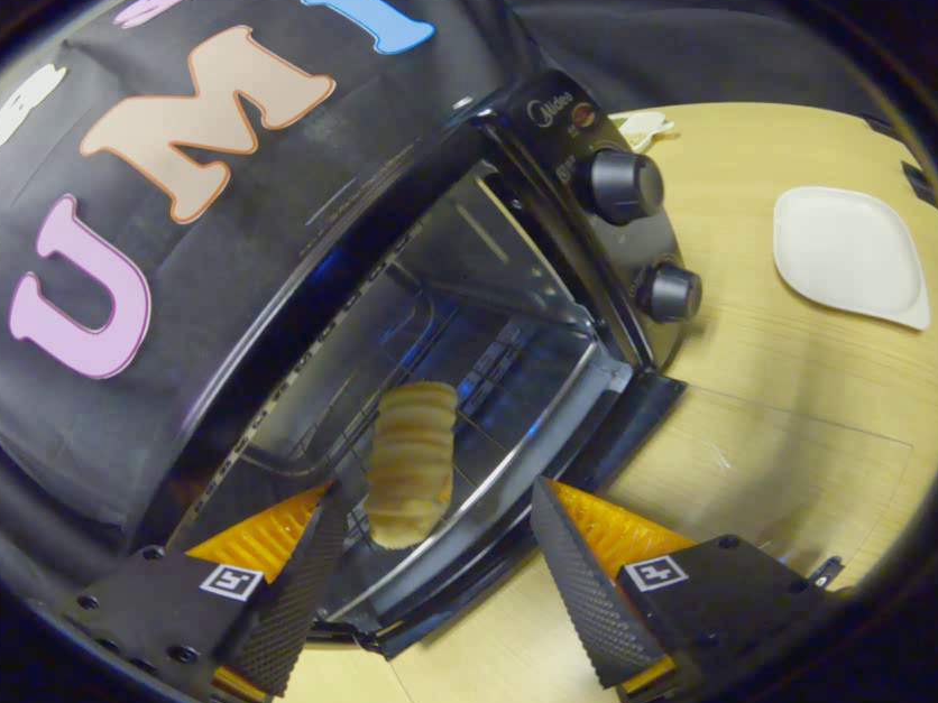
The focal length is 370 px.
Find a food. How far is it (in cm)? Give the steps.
Position in the image: (410, 463)
Endpoints: (369, 462), (453, 468)
Apparent span = √((453 − 369)² + (468 − 462)²) = 84 px
True span ≈ 3.8 cm
Distance = focal length × true span / apparent span = 370 × 3.8 / 84 = 16.7 cm
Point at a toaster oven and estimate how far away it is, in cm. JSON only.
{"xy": [522, 266], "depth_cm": 17.1}
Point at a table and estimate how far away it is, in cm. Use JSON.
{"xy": [757, 355], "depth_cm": 16.4}
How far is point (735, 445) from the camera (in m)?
0.147
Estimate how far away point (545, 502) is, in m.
0.122
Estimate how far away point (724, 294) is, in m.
0.204
